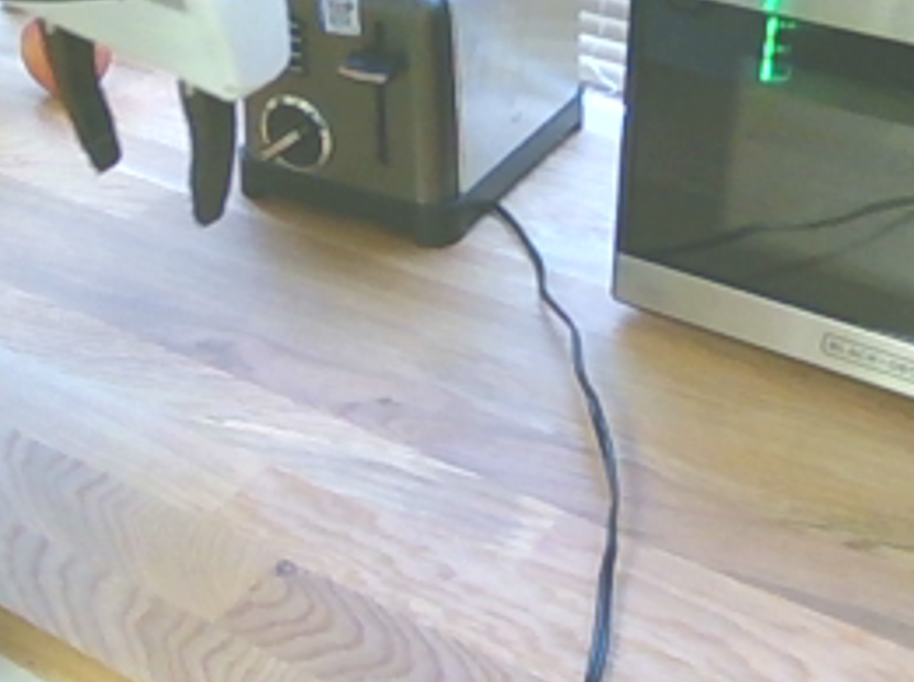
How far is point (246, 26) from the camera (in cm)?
63.1
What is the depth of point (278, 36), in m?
0.649
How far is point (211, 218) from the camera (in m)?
0.735
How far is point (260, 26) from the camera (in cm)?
63.8
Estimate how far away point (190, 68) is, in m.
0.663
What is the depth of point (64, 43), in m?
0.735
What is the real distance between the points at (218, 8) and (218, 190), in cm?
13.4
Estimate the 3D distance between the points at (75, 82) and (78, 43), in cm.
2.4
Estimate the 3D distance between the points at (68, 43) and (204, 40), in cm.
12.6
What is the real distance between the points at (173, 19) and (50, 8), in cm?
9.9
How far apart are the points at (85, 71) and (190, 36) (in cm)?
12.2
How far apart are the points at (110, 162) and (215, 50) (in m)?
0.170
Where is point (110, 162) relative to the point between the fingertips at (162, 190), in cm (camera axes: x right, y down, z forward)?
-3.3, -1.6, 1.6
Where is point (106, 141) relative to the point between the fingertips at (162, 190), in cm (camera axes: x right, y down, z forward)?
-3.3, -2.8, 0.8
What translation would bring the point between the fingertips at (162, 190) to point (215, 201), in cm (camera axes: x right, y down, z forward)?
3.6, 0.7, -3.7
